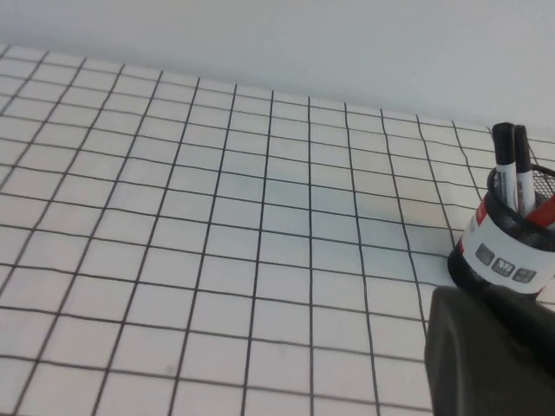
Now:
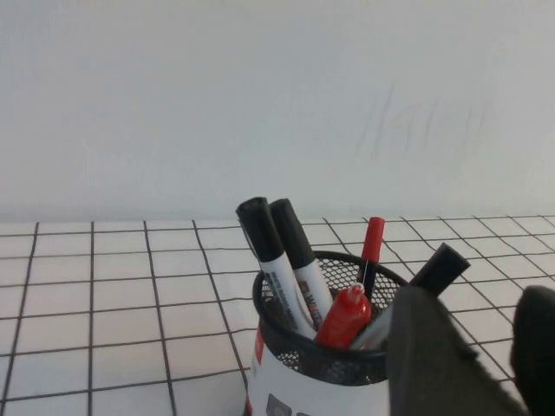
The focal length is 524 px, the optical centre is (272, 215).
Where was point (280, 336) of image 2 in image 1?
[501, 211]
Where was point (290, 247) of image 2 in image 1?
[518, 158]
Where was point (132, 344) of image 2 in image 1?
[378, 196]
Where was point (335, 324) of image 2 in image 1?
[541, 212]
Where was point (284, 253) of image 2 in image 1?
[514, 162]
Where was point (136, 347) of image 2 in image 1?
[381, 198]
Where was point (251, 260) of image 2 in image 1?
[459, 156]
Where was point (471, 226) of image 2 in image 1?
out of view
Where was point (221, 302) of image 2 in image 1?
[436, 182]
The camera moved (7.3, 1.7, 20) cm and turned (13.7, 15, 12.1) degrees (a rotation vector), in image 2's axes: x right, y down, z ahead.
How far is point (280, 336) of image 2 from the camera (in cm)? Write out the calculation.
Match in image 1: (501, 211)
Lens distortion: small
With the camera's turn undone = (501, 211) rotated by (-13.7, -15, -12.1) degrees = (361, 302)
Disparity in x = 361 - 280 = 81 px
Pixels from centre = 361 - 272 = 89 px
Depth = (focal length * move right - pixels from centre * move ahead) / disparity = (524 * 7.3 - 89 * 20) / 81 = (3825.2 - 1780) / 81 = 2045.2 / 81 = 25.2 cm
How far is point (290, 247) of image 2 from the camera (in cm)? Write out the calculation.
Match in image 1: (518, 158)
Lens distortion: small
With the camera's turn undone = (518, 158) rotated by (-13.7, -15, -12.1) degrees = (362, 251)
Disparity in x = 362 - 290 = 72 px
Pixels from centre = 362 - 272 = 90 px
Depth = (focal length * move right - pixels from centre * move ahead) / disparity = (524 * 7.3 - 90 * 20) / 72 = (3825.2 - 1800) / 72 = 2025.2 / 72 = 28.1 cm
